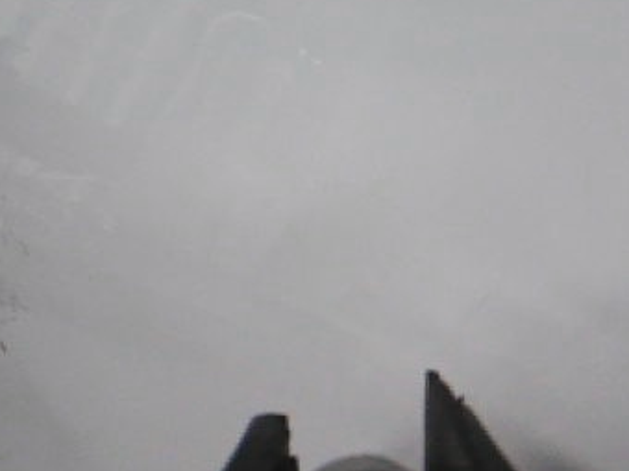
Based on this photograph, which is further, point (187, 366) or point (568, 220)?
point (187, 366)

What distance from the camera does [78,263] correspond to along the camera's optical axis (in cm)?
31.9

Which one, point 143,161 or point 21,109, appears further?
point 21,109

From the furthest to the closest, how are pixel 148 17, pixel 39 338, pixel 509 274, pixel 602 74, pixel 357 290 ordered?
pixel 39 338, pixel 148 17, pixel 357 290, pixel 509 274, pixel 602 74

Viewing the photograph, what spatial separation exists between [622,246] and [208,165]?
0.408ft

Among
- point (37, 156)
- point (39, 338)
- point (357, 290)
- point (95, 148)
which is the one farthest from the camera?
point (39, 338)

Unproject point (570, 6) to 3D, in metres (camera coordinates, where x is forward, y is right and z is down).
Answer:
(0.147, 0.042, -0.037)

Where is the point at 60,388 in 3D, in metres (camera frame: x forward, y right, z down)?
(0.355, -0.097, 0.059)

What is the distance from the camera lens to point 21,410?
15.59 inches

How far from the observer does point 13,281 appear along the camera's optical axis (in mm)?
375

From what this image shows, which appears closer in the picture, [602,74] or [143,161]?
[602,74]

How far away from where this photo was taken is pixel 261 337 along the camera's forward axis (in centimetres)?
23.8

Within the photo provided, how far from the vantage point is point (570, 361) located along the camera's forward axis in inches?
6.34

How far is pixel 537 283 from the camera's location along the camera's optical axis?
0.164m

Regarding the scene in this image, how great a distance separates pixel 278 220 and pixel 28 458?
0.764 feet

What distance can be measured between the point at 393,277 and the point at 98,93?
0.133m

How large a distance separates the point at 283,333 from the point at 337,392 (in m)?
0.023

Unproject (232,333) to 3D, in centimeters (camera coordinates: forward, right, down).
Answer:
(24.8, -2.2, 2.7)

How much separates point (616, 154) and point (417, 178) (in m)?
0.046

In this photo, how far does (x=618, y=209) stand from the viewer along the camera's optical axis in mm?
147

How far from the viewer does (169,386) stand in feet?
0.929

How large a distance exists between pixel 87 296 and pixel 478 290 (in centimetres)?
18.1

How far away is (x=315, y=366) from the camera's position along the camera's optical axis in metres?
0.222
